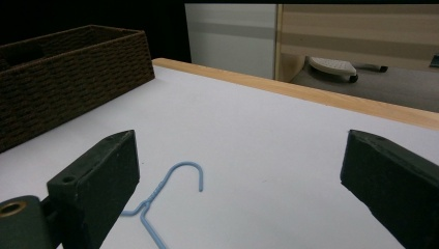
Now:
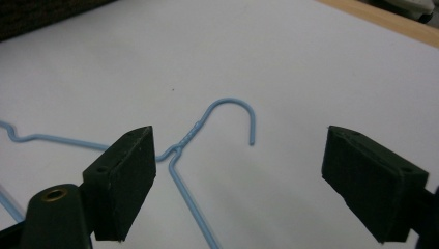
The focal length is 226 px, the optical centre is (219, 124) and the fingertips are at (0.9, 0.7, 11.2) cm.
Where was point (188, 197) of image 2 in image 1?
[156, 236]
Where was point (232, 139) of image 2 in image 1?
[187, 190]
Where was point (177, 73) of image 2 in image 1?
[145, 150]
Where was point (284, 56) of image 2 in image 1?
[221, 126]
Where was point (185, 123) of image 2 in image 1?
[152, 185]
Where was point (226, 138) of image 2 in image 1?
[182, 190]
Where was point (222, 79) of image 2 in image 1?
[177, 149]
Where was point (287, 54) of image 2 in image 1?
[223, 124]
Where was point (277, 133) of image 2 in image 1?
[219, 179]
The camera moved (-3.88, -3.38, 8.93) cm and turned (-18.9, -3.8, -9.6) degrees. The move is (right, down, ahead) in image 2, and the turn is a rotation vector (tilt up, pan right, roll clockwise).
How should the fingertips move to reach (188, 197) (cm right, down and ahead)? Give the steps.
Match in image 1: (156, 236)
Lens distortion: small
Corrected for the turn = (156, 236) rotated by (18.9, 3.8, 9.6) degrees = (167, 144)
Disparity in y = 144 - 197 = -53 px
Pixels from centre = 144 - 124 = 20 px
Depth = (focal length * move down - pixels from centre * move ahead) / disparity = (226 * (-3.38) - 20 * 8.93) / (-53) = (-763.88 - 178.6) / (-53) = -942.48 / (-53) = 17.8 cm
Right of the camera = (x - centre x) * depth / focal length = (188 - 219) * 17.8 / 226 = -2.4 cm
Down from the camera = (y - centre y) * depth / focal length = (197 - 124) * 17.8 / 226 = 5.7 cm
From the fingertips = (right, down, depth) - fingertips = (-2.4, 5.7, 17.8) - (0.9, 0.7, 11.2) = (-3.3, 5.0, 6.6) cm
Would the fingertips close on that exact spot? no
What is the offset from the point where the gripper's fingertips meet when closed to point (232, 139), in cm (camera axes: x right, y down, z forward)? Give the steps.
Match in image 1: (187, 190)
Lens distortion: small
Corrected for the turn = (187, 190) rotated by (18.9, 3.8, 9.6) degrees = (199, 109)
Disparity in x = 199 - 232 = -33 px
Pixels from centre = 199 - 219 = -20 px
Depth = (focal length * move right - pixels from centre * move ahead) / disparity = (226 * (-3.88) - (-20) * 8.93) / (-33) = (-876.88 - (-178.6)) / (-33) = -698.28 / (-33) = 21.2 cm
Right of the camera = (x - centre x) * depth / focal length = (232 - 219) * 21.2 / 226 = 1.2 cm
Down from the camera = (y - centre y) * depth / focal length = (139 - 124) * 21.2 / 226 = 1.4 cm
From the fingertips = (right, down, depth) - fingertips = (1.2, 1.4, 21.2) - (0.9, 0.7, 11.2) = (0.3, 0.7, 10.0) cm
Would the fingertips close on that exact spot? no
